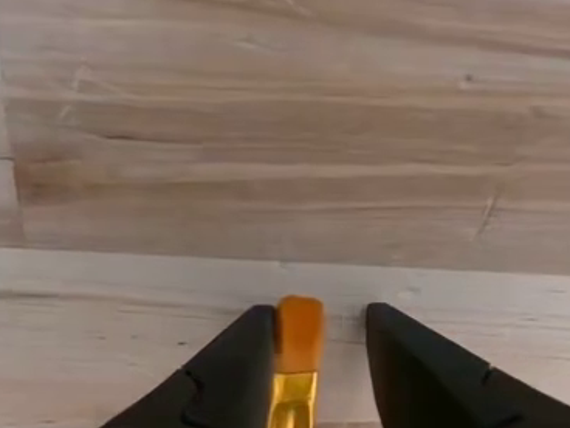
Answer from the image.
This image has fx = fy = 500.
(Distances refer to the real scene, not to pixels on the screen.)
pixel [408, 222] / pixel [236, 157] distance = 4cm
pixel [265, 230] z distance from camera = 10cm
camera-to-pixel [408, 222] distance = 10cm
